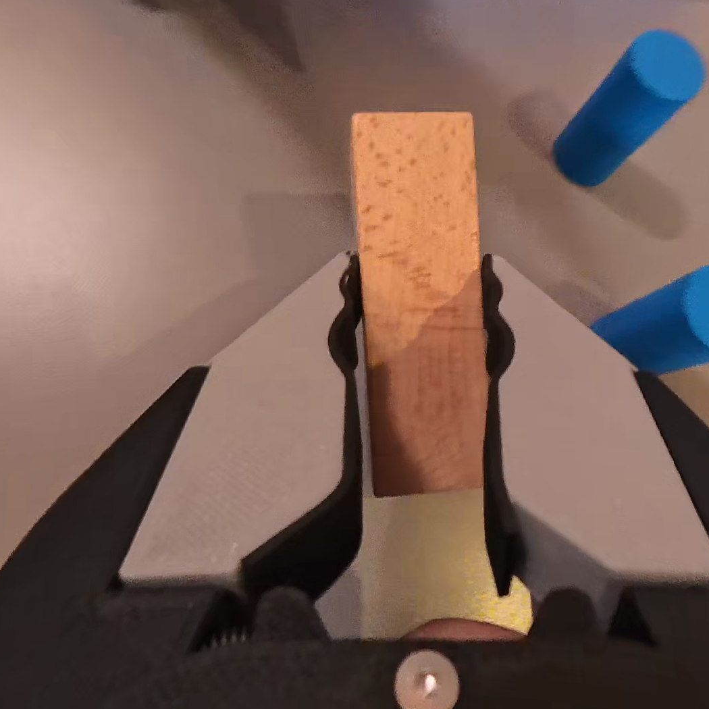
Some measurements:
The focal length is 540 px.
Checking: how far is the wooden arch block at pixel (414, 196) from my camera right now? (Unit: centimetres) Round it. Just the number. -> 13
Do you think the surface at (203, 581) or the surface at (381, 263) is closer to the camera? -> surface at (203, 581)
Is the surface at (681, 465) located more distant from the camera compared to the surface at (423, 329)? -> No
Could you estimate how far the surface at (147, 294) is from the camera? (Unit: centimetres) Round it. Just the number. -> 20
